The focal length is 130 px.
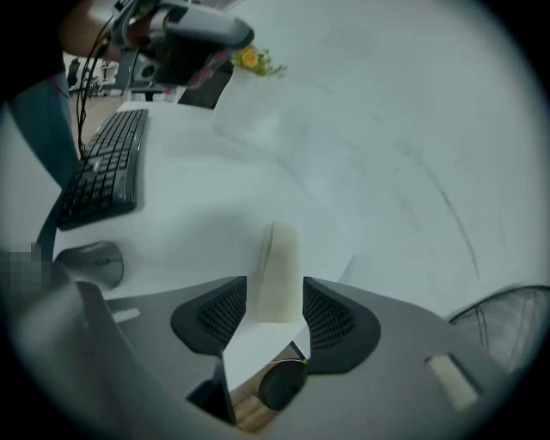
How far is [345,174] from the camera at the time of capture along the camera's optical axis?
13.60 inches

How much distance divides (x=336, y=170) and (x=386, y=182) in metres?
0.15

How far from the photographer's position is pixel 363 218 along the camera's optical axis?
331mm

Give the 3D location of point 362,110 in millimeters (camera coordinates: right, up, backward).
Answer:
(246, 303, -263)

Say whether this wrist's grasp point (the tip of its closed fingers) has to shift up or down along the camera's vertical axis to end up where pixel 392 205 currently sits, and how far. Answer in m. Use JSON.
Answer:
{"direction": "up", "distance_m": 0.083}

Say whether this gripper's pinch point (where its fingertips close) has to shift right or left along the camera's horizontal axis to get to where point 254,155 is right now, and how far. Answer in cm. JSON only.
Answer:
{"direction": "left", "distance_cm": 6.7}

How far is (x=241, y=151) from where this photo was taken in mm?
414

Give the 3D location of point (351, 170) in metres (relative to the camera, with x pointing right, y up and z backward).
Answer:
(0.221, 0.135, -0.331)

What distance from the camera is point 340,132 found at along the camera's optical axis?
32.6cm

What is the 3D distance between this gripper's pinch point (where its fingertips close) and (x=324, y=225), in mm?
320

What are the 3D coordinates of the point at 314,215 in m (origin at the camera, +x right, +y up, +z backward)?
(0.118, 0.007, -0.386)

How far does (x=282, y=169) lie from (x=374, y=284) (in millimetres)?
502

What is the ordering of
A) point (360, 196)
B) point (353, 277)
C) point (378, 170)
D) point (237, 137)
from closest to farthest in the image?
1. point (378, 170)
2. point (360, 196)
3. point (353, 277)
4. point (237, 137)

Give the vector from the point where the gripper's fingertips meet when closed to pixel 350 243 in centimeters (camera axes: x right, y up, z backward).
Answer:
(24.2, -3.0, -26.5)

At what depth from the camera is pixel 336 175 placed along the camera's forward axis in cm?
36.7

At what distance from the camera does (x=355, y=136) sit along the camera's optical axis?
0.30 metres

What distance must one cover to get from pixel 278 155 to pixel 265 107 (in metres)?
0.26

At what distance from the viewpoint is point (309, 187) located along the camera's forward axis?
1.444ft

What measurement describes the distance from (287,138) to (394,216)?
1.468 feet

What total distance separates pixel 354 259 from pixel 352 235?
0.255 feet

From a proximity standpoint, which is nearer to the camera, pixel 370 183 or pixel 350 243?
pixel 370 183

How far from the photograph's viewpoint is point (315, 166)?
0.41 m

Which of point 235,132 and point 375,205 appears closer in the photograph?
point 375,205

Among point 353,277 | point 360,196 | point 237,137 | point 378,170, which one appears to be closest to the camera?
point 378,170

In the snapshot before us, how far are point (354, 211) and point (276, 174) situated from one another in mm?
275

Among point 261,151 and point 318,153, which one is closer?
point 318,153

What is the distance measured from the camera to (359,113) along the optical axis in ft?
0.89
